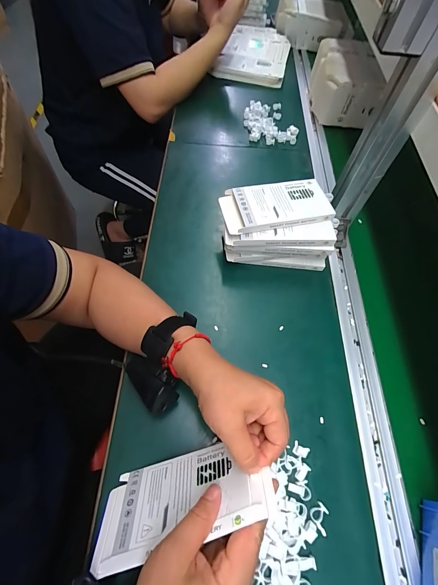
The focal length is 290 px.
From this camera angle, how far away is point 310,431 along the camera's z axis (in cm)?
34.2

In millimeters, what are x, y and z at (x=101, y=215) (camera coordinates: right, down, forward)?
(-480, -314, 1162)

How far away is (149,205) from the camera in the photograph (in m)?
0.906

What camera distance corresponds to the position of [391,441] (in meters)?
0.348

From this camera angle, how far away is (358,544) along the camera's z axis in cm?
29.2

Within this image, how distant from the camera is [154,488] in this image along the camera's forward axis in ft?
0.945

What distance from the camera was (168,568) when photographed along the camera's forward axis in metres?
0.203

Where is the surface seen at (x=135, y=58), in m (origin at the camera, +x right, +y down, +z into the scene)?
(-0.162, -0.451, 0.551)

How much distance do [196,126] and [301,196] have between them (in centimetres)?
35.2

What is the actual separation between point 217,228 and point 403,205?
1.477ft

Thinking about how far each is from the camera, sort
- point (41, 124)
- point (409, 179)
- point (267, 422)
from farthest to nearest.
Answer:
point (41, 124) → point (409, 179) → point (267, 422)

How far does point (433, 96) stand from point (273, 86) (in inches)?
19.24

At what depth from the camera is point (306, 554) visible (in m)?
0.284

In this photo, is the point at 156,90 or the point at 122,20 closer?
the point at 122,20

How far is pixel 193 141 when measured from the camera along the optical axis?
0.587 metres

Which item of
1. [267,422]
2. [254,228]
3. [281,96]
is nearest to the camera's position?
[267,422]

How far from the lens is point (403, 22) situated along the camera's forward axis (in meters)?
0.255

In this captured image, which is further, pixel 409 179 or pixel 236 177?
pixel 409 179

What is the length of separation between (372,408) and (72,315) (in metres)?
0.400

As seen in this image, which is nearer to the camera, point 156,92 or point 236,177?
point 236,177

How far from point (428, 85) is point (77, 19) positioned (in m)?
0.606

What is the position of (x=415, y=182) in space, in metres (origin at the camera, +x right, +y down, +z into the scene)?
(0.418, -0.233, 0.605)

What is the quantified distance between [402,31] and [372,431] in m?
0.421
